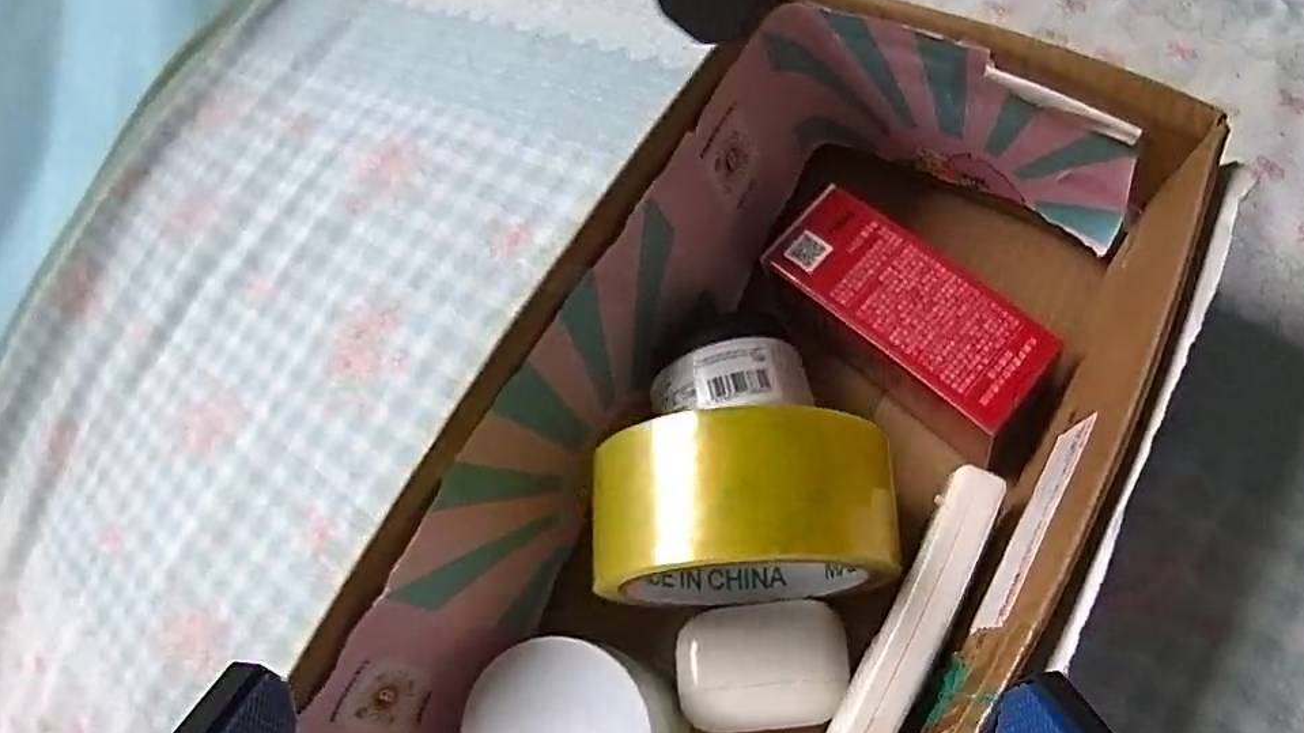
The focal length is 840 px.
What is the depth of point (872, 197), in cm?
32.5
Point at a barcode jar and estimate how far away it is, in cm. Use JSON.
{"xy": [733, 377], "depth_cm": 27.1}
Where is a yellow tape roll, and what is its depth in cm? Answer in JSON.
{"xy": [740, 497], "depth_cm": 22.5}
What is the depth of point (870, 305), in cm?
27.4
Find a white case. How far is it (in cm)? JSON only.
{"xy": [767, 667], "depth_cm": 25.5}
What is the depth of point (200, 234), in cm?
46.9
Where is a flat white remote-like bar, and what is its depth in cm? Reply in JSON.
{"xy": [883, 694], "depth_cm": 22.0}
